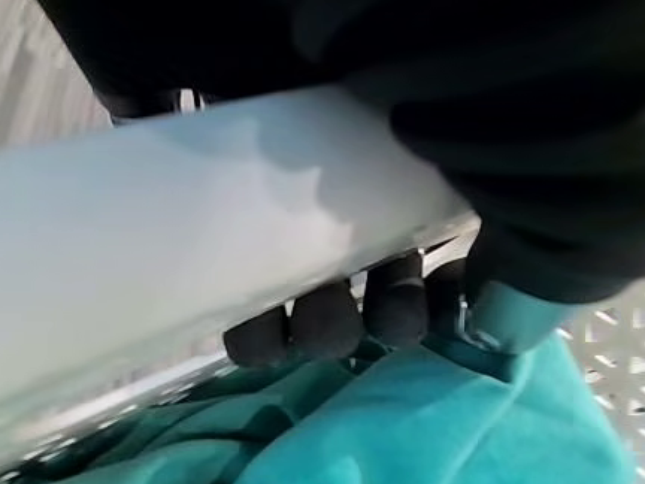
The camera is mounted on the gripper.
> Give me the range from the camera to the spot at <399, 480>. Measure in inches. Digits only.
4.6
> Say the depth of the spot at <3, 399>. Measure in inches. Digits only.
2.1
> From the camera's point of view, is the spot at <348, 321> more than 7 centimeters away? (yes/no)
Yes.
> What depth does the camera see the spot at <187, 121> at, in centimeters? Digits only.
6.3
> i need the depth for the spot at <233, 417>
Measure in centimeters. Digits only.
14.4
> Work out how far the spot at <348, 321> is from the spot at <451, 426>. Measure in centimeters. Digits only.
4.6
